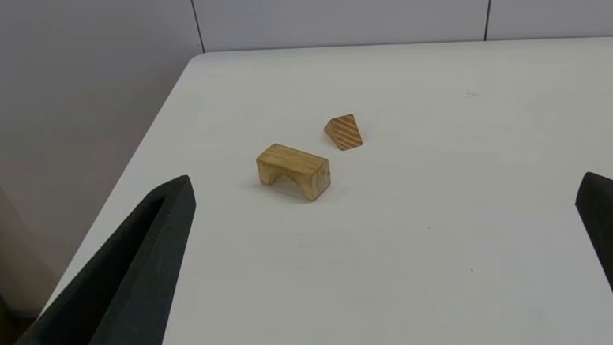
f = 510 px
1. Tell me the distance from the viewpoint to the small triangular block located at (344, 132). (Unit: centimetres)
52.3 cm
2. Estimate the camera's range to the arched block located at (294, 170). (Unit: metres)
0.452 m
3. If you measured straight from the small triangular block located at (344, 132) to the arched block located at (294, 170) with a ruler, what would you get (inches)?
3.7 in
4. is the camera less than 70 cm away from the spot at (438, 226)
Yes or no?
yes
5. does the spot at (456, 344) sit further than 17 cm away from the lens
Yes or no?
yes
